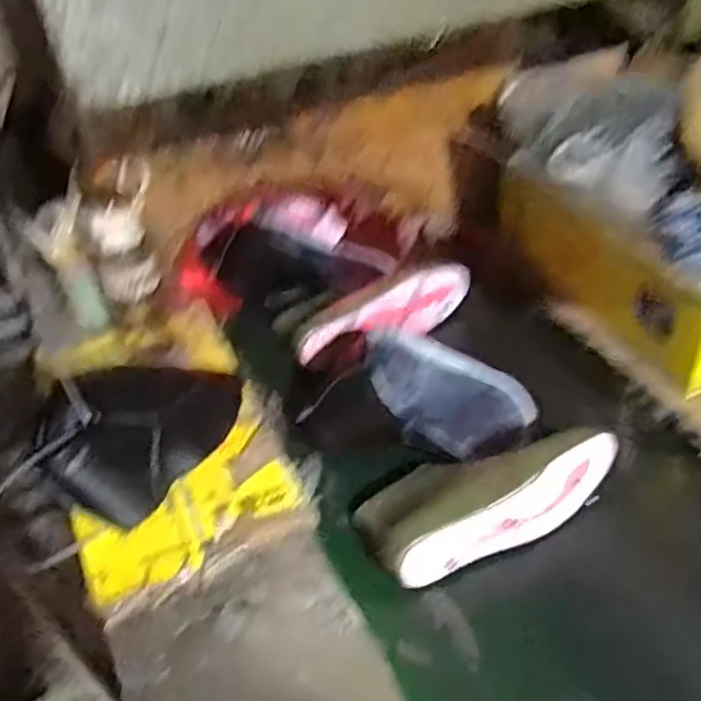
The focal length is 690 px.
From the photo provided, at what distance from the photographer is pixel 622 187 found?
31.01 inches

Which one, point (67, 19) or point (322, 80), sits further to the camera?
point (322, 80)

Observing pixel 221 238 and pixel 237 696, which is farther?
pixel 221 238

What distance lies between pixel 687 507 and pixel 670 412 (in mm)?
136

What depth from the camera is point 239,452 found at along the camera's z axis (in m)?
0.795

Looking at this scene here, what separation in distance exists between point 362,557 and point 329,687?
0.502 ft

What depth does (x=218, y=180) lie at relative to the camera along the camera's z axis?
3.087 ft

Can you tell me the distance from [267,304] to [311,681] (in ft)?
2.168

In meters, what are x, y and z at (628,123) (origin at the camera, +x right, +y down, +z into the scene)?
(0.325, -0.260, 0.842)

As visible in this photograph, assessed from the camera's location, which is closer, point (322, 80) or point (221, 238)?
point (322, 80)

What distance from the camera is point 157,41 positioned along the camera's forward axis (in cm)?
57.8

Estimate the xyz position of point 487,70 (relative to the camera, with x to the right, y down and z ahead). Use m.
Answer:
(0.188, -0.374, 0.998)

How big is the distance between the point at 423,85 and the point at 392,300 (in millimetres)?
280

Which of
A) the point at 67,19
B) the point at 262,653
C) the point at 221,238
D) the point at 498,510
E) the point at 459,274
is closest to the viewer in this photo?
the point at 67,19

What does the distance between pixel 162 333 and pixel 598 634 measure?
67.5 centimetres

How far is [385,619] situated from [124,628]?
0.247m

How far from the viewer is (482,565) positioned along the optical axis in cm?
69.7

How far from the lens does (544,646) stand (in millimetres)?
615

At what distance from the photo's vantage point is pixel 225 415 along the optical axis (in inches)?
32.81

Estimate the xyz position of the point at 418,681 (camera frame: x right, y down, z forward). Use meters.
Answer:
(0.062, 0.304, 0.600)

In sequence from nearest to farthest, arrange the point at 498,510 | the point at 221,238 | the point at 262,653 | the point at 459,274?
the point at 262,653
the point at 498,510
the point at 459,274
the point at 221,238

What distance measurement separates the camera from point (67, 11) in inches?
21.37

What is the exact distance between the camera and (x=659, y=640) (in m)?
0.597
